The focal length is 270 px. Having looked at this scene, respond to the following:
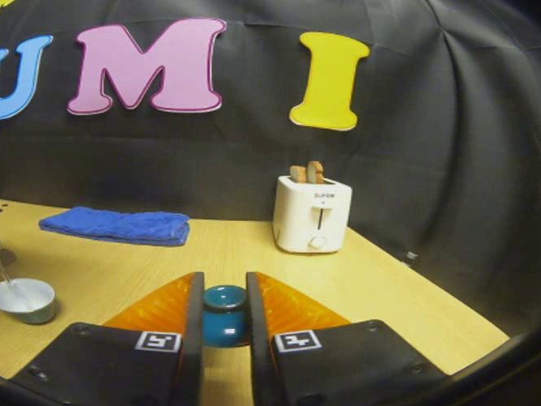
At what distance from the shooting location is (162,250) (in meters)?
0.469

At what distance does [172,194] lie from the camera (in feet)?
2.090

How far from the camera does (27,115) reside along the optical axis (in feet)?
1.409

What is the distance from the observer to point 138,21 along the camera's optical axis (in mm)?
452

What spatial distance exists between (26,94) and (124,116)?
339mm

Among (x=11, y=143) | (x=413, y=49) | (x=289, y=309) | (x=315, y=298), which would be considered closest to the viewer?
(x=289, y=309)

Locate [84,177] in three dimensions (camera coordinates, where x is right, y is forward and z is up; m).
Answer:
(-0.499, 0.566, 0.069)

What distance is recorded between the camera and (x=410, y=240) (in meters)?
0.731

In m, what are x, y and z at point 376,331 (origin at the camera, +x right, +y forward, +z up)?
(0.039, 0.076, -0.051)

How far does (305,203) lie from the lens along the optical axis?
46.6 centimetres

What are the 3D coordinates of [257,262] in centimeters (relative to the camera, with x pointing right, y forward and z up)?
(-2.0, 46.4, -12.5)

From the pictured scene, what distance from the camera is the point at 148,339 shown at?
6.7 centimetres

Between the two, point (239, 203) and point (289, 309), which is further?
point (239, 203)

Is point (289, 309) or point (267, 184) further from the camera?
point (267, 184)

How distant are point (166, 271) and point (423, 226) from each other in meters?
0.735

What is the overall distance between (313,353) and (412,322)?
30.0cm

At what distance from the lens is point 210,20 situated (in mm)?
485

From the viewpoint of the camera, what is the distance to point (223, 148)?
615mm

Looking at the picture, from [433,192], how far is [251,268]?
2.006ft

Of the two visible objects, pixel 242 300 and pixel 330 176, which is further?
pixel 330 176

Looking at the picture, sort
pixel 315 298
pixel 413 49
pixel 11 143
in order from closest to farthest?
pixel 315 298
pixel 11 143
pixel 413 49

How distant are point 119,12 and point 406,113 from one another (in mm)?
866

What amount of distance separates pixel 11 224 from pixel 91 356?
2.243 ft
